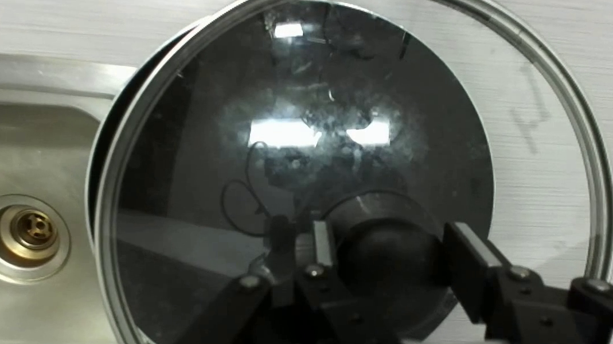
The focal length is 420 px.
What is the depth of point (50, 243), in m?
0.55
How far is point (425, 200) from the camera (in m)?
0.21
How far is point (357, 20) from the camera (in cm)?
19.5
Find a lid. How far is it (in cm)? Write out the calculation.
Pixel: (328, 99)
Endpoints: (98, 204), (586, 104)
Apparent span = √((586 - 98)² + (204 - 104)²) = 498 px
Real span ≈ 23.6 cm
Depth = focal length × real span / apparent span = 420 × 23.6 / 498 = 19.9 cm
